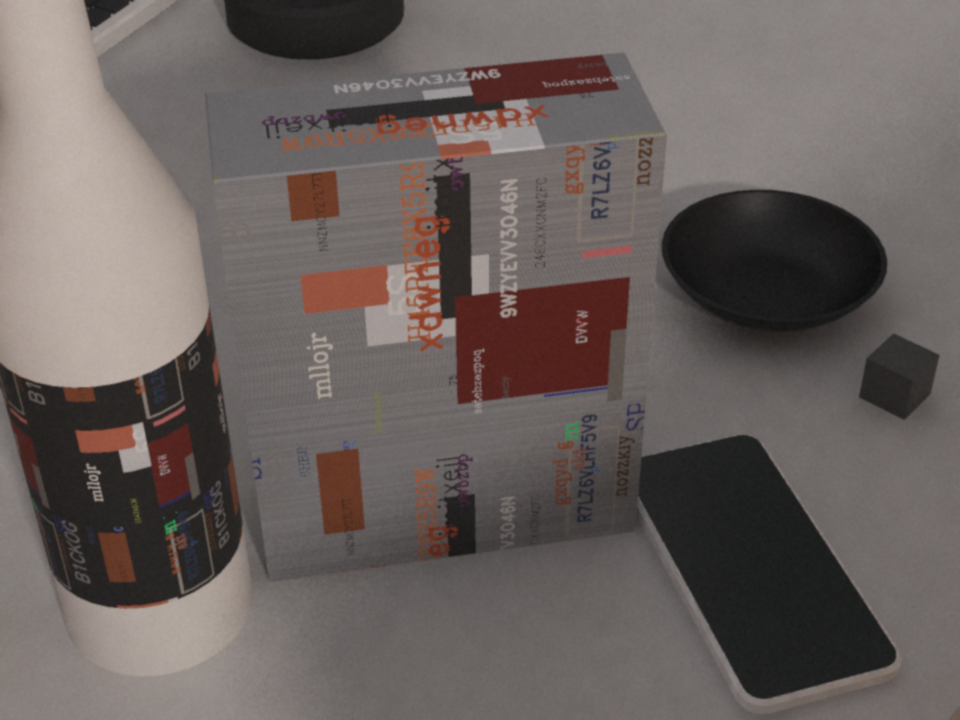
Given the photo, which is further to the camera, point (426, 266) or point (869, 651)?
point (869, 651)

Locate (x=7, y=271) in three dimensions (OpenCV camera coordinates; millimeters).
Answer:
(-149, -28, 493)

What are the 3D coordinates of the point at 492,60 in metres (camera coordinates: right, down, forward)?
(0.008, -0.188, 0.979)

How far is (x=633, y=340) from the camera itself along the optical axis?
598 millimetres

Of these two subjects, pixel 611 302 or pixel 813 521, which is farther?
pixel 813 521

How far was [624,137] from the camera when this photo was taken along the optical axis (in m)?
0.539

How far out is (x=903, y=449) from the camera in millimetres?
706

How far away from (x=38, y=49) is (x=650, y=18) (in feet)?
2.043

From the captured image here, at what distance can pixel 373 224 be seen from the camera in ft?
1.779

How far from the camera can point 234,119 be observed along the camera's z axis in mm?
550

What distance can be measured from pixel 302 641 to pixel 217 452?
9.8 centimetres

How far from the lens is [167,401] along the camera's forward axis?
53.2cm

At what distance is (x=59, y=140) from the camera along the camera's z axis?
0.478m

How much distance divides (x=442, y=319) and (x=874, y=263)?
0.293 m

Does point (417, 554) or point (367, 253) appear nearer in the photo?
point (367, 253)

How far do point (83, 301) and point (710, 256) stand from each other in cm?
40.0

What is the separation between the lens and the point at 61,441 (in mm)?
532
